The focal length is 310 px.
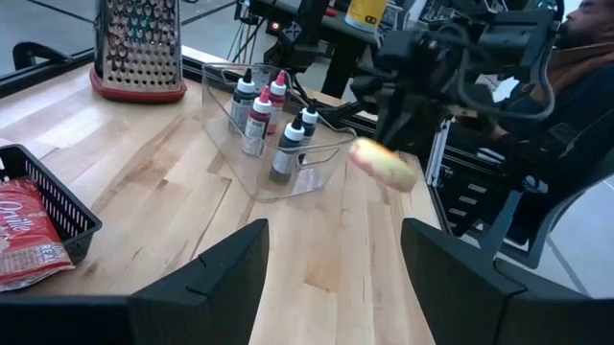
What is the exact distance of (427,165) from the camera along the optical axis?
27.06 inches

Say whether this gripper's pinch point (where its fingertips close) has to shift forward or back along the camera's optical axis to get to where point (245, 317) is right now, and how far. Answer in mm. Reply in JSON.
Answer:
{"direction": "back", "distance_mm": 32}

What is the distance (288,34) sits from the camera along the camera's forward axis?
23.32 inches

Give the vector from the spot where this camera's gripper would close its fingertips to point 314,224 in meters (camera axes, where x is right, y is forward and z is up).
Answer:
(-0.004, 0.344, -0.053)

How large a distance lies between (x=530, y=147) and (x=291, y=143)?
60.2 cm

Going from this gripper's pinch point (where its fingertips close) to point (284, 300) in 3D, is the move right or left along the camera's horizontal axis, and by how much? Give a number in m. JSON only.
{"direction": "left", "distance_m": 0.038}

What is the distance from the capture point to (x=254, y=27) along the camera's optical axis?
1.037 metres

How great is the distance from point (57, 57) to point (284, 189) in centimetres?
46.7

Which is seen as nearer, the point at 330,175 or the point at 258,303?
the point at 258,303

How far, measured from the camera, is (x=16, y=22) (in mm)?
2385

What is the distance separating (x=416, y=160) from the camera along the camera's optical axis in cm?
72.5

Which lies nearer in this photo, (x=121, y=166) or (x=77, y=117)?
(x=121, y=166)

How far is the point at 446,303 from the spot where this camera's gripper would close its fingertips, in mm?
42

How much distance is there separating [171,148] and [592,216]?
3386 mm

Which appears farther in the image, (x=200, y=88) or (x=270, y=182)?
(x=200, y=88)

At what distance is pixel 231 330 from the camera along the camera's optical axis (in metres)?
0.069

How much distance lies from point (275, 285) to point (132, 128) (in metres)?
0.343

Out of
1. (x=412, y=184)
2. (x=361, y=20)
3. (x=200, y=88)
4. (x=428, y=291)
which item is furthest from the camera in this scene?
(x=361, y=20)

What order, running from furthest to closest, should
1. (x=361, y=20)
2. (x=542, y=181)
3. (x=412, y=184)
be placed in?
(x=361, y=20) → (x=542, y=181) → (x=412, y=184)

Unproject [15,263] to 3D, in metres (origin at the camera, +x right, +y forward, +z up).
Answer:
(-0.210, 0.220, -0.063)

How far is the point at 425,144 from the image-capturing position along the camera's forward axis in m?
0.720

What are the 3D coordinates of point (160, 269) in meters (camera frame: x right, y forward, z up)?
(-0.159, 0.329, -0.101)

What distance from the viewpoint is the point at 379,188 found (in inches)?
22.91

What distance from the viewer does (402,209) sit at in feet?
1.812

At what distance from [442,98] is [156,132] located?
0.429 metres

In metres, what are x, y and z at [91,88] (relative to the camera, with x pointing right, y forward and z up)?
(-0.384, 0.541, 0.152)

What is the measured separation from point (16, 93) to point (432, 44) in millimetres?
597
